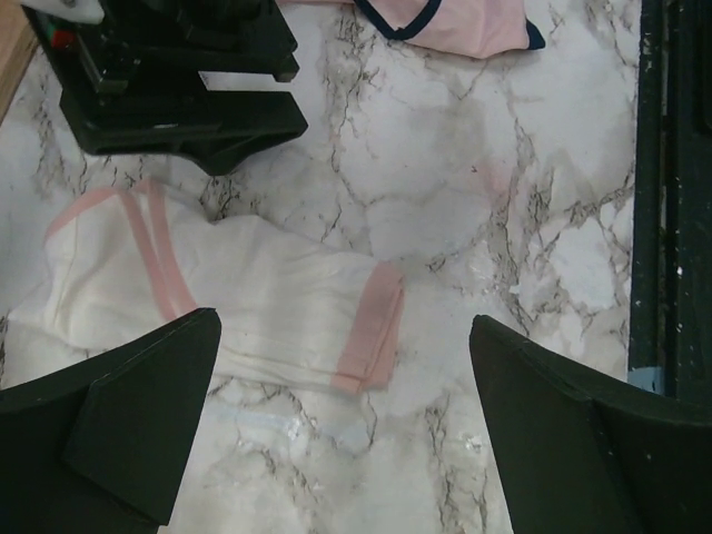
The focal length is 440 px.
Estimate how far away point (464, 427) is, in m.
0.25
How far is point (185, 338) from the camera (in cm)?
12.2
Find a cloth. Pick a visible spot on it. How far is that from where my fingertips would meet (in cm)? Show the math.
Where the fingertips would meet: pixel (340, 327), depth ≈ 14.9 cm
Cloth: pixel (309, 312), depth ≈ 26.4 cm
Forward = object depth − fingertip depth = 26.4 − 14.9 = 11.5 cm
Right of the fingertips ≈ -2.3 cm
Down from the fingertips ≈ 0.5 cm
Straight-line distance = √(forward² + right² + down²) = √(11.5² + (-2.3)² + 0.5²) = 11.7 cm
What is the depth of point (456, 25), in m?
0.28
